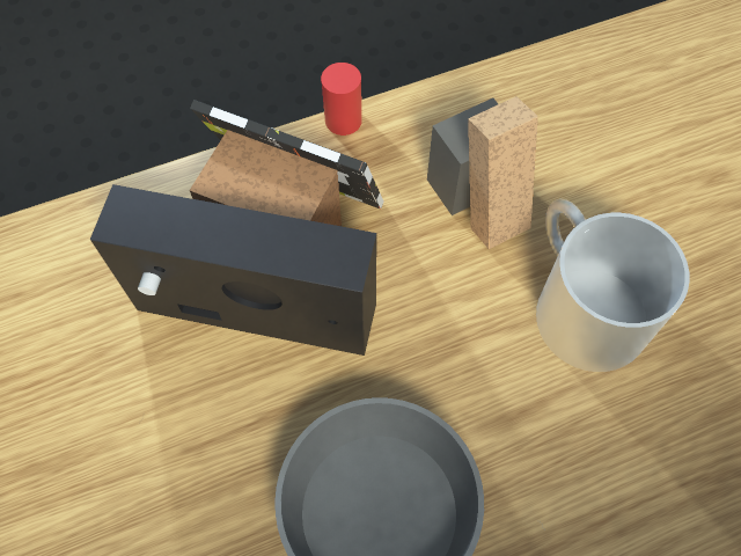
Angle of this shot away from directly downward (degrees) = 26
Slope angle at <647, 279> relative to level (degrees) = 90
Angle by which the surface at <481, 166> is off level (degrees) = 90
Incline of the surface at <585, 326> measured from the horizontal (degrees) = 90
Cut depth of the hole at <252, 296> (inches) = 0.2
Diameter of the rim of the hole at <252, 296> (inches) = 1.7
